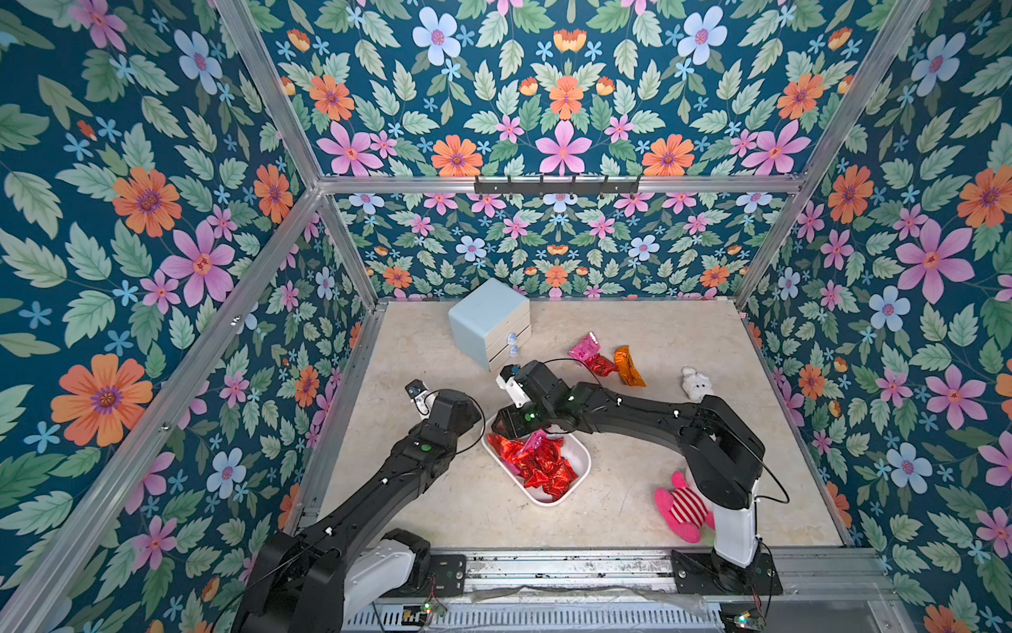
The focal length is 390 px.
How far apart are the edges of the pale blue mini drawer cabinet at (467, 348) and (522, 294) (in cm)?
20.2
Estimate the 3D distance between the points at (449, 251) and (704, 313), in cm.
80.1
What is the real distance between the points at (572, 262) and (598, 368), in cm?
33.8
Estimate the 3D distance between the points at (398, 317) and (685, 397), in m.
0.86
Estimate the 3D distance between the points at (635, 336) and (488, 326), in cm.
45.1
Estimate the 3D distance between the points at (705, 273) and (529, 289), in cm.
54.6
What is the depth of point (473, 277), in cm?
119.9
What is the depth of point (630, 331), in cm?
116.0
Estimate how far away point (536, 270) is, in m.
1.19
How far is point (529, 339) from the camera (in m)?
1.12
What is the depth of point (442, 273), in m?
1.19
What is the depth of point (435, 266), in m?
1.17
